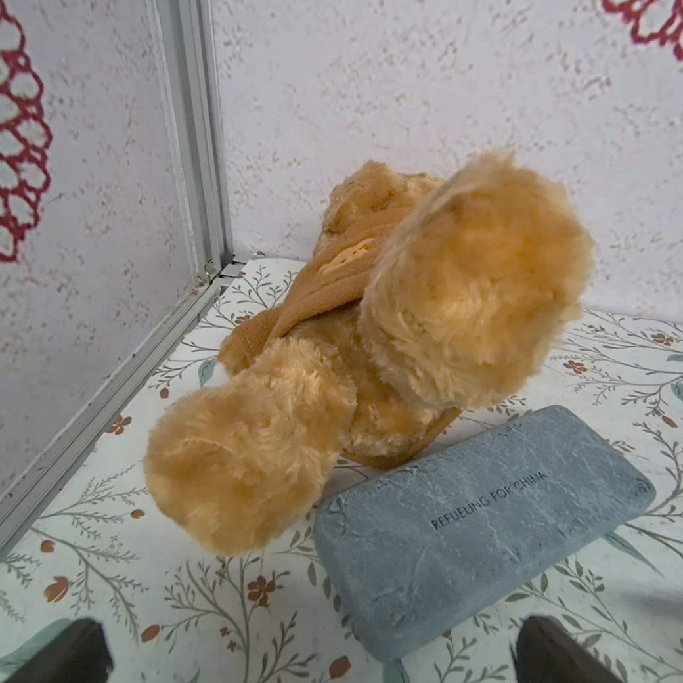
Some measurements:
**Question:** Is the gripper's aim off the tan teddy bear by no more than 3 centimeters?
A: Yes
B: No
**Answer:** B

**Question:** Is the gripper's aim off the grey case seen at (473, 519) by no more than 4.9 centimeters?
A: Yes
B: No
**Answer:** B

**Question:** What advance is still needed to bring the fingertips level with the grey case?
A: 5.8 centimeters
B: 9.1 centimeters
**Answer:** B

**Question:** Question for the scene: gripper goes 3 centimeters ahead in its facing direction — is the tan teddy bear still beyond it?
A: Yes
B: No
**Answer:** A

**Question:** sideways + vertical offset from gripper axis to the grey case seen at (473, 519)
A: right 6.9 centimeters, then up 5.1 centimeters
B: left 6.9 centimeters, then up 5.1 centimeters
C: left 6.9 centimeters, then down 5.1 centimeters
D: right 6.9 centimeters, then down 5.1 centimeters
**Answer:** D

